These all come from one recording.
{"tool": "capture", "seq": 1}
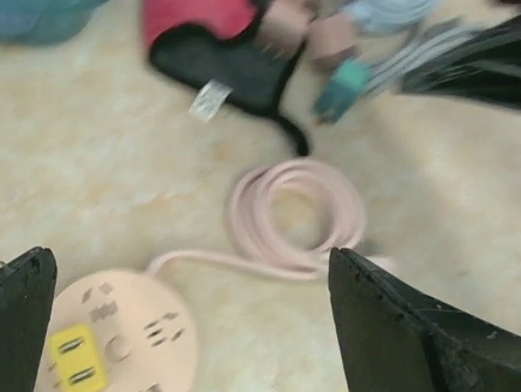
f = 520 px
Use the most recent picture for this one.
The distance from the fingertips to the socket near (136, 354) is 216 mm.
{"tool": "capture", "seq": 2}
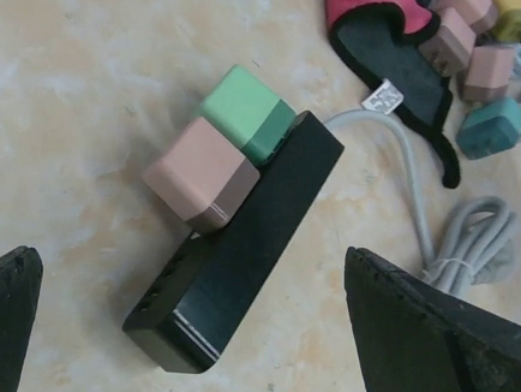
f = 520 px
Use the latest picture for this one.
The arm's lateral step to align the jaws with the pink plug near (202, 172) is 5 mm right.
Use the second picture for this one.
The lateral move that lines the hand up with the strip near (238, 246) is 22 mm right.
